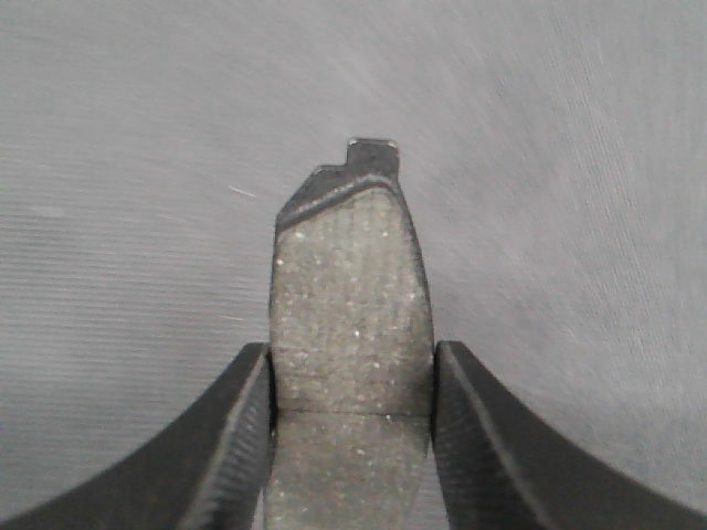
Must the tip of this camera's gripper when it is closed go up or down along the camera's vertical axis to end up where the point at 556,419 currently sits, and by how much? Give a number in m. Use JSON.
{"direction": "down", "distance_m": 0.028}

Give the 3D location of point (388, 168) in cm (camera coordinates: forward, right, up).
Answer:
(11.9, 0.7, 1.7)

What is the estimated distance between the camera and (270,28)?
200mm

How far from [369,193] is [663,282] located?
0.133 m

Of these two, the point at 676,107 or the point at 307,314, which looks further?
the point at 676,107

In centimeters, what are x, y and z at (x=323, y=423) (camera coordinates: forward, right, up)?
(11.3, -0.6, -3.6)

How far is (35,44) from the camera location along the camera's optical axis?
7.84 inches

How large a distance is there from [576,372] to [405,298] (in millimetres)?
107

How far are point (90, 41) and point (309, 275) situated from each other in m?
0.148

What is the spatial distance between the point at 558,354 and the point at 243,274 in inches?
4.45

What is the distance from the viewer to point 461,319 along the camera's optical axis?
0.191 meters

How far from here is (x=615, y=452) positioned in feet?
0.616

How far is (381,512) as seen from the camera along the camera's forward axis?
118 mm

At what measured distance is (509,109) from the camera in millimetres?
197

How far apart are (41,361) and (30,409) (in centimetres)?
1.6

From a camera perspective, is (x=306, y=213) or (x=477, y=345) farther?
(x=477, y=345)

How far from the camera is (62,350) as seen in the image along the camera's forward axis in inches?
7.51

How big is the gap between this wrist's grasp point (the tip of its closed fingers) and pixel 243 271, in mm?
85

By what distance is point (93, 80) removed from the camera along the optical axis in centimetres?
19.8

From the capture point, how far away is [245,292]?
192 millimetres

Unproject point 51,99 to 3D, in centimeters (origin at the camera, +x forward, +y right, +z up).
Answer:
(19.7, -10.9, 5.4)

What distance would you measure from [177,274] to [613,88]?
0.555 ft

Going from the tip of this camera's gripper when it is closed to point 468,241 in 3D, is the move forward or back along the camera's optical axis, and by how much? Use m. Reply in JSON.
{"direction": "forward", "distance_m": 0.073}

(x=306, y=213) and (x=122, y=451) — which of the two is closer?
(x=306, y=213)

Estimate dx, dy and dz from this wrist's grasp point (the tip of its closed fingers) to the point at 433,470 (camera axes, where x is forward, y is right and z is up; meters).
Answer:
(0.066, 0.027, -0.046)
